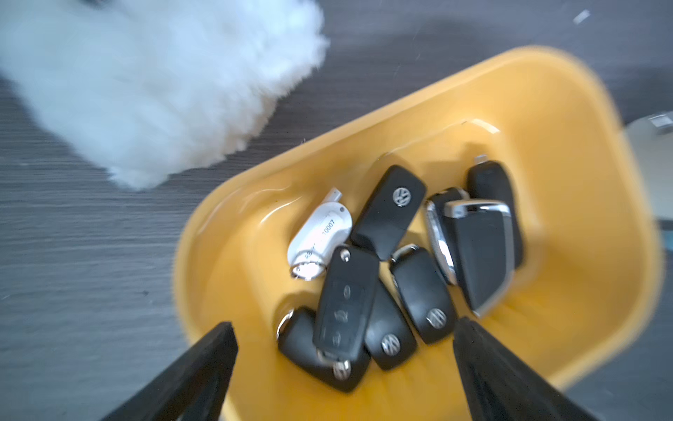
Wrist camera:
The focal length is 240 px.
real distance the black car key at (396, 199) to the black flip key at (391, 345): 9.3 centimeters
object width the black car key at (396, 199): 3.2 centimeters
the black car key at (396, 199) overall length: 5.5 centimeters
